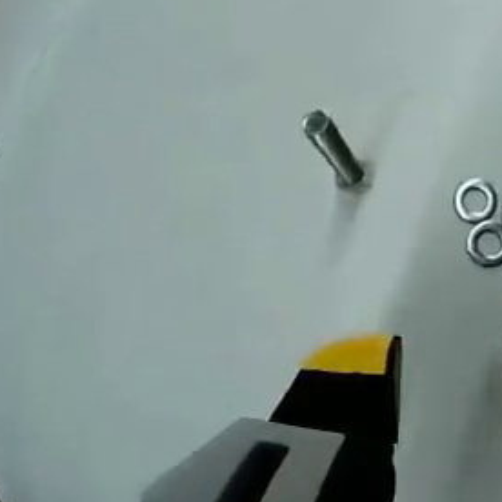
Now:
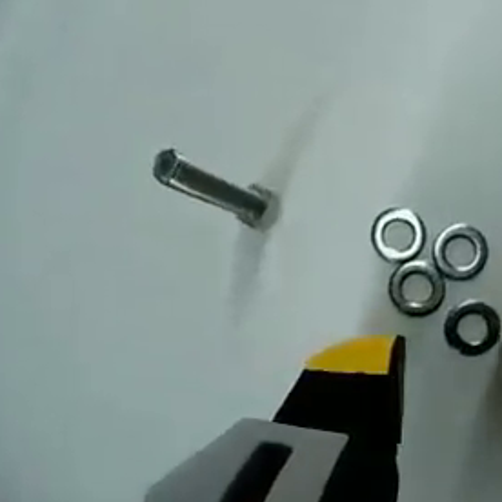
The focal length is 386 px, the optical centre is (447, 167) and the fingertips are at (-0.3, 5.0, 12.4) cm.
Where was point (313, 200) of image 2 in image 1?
[399, 175]
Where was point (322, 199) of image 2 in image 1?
[411, 170]
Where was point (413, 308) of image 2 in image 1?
[486, 259]
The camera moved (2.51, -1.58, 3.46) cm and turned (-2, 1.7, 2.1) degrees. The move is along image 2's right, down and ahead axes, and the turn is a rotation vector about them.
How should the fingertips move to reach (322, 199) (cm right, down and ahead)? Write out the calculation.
In image 1: (411, 170)
Lens distortion: small
Corrected for the turn = (411, 170) rotated by (2, -1.7, -2.1) degrees = (399, 158)
Shift in x = 399 - 322 = 77 px
Pixels from centre = 399 - 447 = -48 px
Depth = (focal length · move right - pixels from centre · move ahead) / shift = (386 · 2.51 - (-48) · 3.46) / 77 = (968.86 - (-166.08)) / 77 = 1134.94 / 77 = 14.7 cm
Right of the camera ≈ -5.0 cm
Down from the camera ≈ 1.3 cm
From the fingertips = (right, down, depth) - fingertips = (-5.0, 1.3, 14.7) - (-0.3, 5.0, 12.4) = (-4.7, -3.7, 2.3) cm
Would the fingertips close on that exact spot? no
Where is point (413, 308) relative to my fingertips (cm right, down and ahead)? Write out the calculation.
In image 1: (486, 259)
Lens distortion: small
Corrected for the turn = (486, 259) rotated by (2, -1.7, -2.1) degrees = (477, 243)
Shift in y = 243 - 308 = -65 px
Pixels from centre = 243 - 167 = 76 px
Depth = (focal length · move down - pixels from centre · move ahead) / shift = (386 · (-1.58) - 76 · 3.46) / (-65) = (-609.88 - 262.96) / (-65) = -872.84 / (-65) = 13.4 cm
Right of the camera ≈ -1.2 cm
Down from the camera ≈ 5.1 cm
From the fingertips = (right, down, depth) - fingertips = (-1.2, 5.1, 13.4) - (-0.3, 5.0, 12.4) = (-0.9, 0.1, 1.0) cm
Would the fingertips close on that exact spot? maybe
